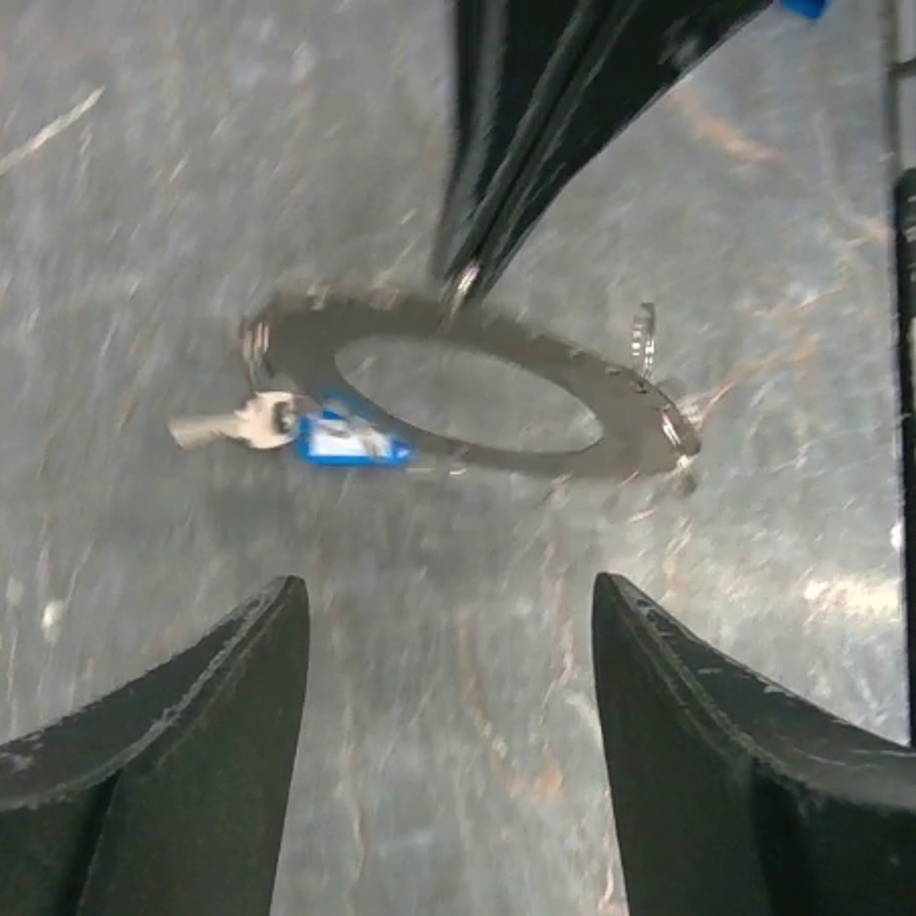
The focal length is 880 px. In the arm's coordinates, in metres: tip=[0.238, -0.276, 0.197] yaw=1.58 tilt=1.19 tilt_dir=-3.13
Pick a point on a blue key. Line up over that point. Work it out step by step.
Blue key: pixel (352, 438)
Going straight down, the gripper lands at: (458, 689)
Gap right in the picture ≈ -0.041 m
Gap up in the picture ≈ 0.096 m
Picture right, in the arm's axes = (cos(yaw), sin(yaw)) = (cos(1.58), sin(1.58)) = (-0.009, 1.000)
Picture up, in the arm's axes = (-sin(yaw), cos(yaw)) = (-1.000, -0.009)
Move = gap right × picture right + gap up × picture up = -0.041 × (-0.009, 1.000) + 0.096 × (-1.000, -0.009) = (-0.096, -0.042) m
Goal = tip + move = (0.238, -0.276) + (-0.096, -0.042) = (0.142, -0.318) m
Length of the move = √((-0.096)² + (-0.042)²) = 0.105 m
Lined up already (within 0.02 m)? 0.105 ≥ 0.02, so no
